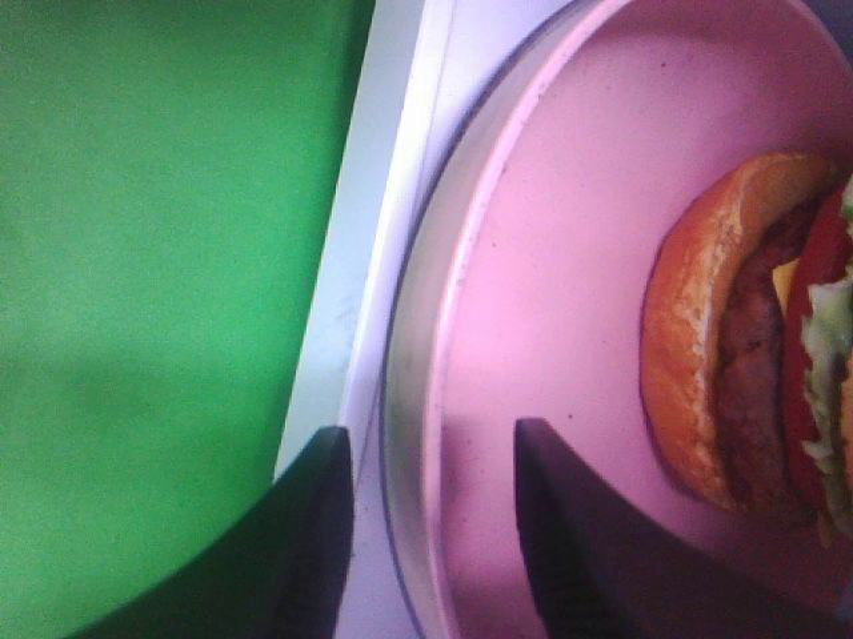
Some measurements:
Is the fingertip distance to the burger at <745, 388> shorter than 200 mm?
yep

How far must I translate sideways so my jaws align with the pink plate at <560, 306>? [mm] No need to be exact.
right 39 mm

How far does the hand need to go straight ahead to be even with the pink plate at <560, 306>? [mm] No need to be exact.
73 mm

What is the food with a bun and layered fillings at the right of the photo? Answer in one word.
Burger

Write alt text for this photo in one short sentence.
A gripper's dark fingers reach over a round pink dish holding a burger, beside a green surface.

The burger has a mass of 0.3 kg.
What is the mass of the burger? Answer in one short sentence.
The burger has a mass of 0.3 kg.

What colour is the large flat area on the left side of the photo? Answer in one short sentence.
The large flat area on the left is green.

